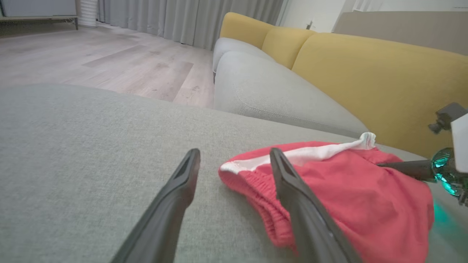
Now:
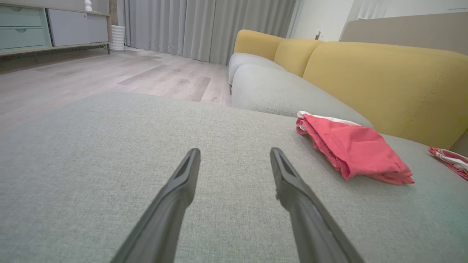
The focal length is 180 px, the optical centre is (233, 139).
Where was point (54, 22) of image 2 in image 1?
out of view
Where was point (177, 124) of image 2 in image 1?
[110, 149]
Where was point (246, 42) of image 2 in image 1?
[233, 27]
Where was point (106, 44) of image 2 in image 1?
[75, 18]
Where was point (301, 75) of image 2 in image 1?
[290, 67]
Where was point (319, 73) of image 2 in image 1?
[310, 66]
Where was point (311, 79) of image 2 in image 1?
[301, 73]
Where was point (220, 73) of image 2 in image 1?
[204, 59]
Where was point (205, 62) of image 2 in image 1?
[188, 45]
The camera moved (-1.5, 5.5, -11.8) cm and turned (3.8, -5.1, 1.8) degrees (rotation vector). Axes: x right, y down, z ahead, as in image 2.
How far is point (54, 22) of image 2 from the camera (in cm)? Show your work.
In image 1: out of view, so can't triangulate
Estimated depth ≈ 152.0 cm
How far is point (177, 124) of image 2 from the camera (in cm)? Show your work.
In image 1: (110, 149)
Lens distortion: small
Without the rotation = (110, 149) rotated by (-3.8, 5.1, -1.8) degrees = (132, 164)
Disparity in x = 132 − 177 = -45 px
Pixels from centre = 132 − 233 = -101 px
Depth = (focal length × move right − pixels from centre × move ahead) / disparity = (180 × (-1.5) − (-101) × (-11.8)) / (-45) = (-270 − 1191.8) / (-45) = -1461.8 / (-45) = 32.5 cm
